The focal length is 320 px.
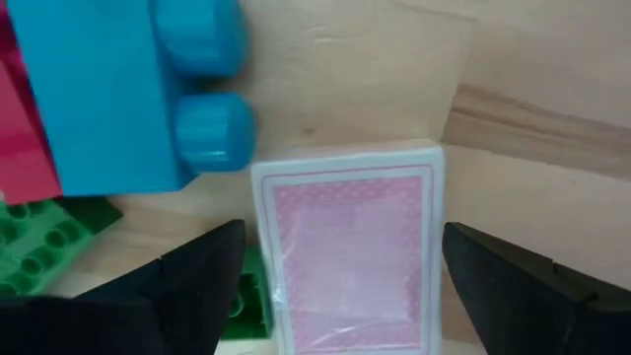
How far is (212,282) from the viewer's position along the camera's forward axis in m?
0.081

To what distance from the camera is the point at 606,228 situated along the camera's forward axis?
0.133 metres

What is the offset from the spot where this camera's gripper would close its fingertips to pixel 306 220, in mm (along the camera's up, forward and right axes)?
(4, 2, -14)

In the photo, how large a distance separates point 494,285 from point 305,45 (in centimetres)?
9.5

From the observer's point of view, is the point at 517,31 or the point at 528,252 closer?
the point at 528,252

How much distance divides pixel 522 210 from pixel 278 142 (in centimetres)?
10.3

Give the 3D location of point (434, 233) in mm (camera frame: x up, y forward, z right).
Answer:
(-19, 112, 42)

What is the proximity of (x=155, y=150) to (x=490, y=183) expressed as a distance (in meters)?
0.123

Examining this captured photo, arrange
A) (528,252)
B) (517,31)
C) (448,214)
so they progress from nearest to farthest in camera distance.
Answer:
(528,252), (517,31), (448,214)

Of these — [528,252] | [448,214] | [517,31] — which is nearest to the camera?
[528,252]

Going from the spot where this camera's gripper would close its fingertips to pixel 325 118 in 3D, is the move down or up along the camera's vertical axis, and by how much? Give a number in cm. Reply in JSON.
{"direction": "up", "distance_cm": 4.2}

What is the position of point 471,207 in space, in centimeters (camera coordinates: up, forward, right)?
(-1.1, 13.1, 6.4)

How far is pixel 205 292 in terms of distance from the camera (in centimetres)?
7.7

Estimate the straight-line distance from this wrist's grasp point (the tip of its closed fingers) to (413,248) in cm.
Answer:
2.6

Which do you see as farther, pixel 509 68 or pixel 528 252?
pixel 509 68

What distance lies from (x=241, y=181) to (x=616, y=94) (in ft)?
0.475

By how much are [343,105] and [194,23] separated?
56 mm

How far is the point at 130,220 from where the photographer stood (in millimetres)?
136

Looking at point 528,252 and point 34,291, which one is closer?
point 528,252

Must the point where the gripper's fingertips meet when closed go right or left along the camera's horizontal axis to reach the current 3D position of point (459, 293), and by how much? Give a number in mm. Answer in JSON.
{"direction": "right", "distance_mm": 33}

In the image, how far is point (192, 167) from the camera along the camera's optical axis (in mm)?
100

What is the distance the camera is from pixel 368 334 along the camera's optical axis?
0.125 meters

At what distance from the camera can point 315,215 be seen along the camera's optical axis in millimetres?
111

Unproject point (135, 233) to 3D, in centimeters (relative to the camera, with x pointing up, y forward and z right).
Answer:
(-2.3, 13.8, -7.8)

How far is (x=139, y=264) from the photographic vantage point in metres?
0.142

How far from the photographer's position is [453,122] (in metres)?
0.121

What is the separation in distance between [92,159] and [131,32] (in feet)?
0.126
